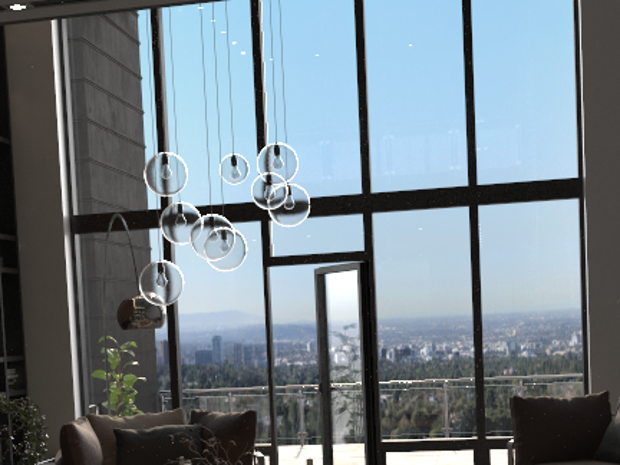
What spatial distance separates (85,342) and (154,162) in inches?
173

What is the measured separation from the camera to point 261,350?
35.1ft

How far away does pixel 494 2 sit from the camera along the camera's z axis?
10.6m

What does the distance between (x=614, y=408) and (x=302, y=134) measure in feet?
11.1

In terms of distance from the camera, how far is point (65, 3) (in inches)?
183

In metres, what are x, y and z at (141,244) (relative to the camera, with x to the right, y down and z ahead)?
(-1.46, 0.10, 10.92)

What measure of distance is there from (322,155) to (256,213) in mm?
724

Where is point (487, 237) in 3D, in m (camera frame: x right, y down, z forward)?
(1.44, 0.06, 10.51)

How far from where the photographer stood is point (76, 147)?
1106 cm

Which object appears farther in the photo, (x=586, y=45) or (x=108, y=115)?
(x=108, y=115)

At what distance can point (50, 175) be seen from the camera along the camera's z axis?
10.8 meters

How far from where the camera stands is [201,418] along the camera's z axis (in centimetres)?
914

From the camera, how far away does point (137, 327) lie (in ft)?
26.2

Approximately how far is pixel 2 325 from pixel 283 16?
347cm

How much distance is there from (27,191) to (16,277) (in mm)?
742

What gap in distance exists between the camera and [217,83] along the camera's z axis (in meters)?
10.9

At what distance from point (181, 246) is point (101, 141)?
1.15 metres

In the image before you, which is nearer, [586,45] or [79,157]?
[586,45]

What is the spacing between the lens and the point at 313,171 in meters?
10.7

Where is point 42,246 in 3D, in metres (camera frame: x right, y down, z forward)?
(-2.30, 0.11, 10.77)
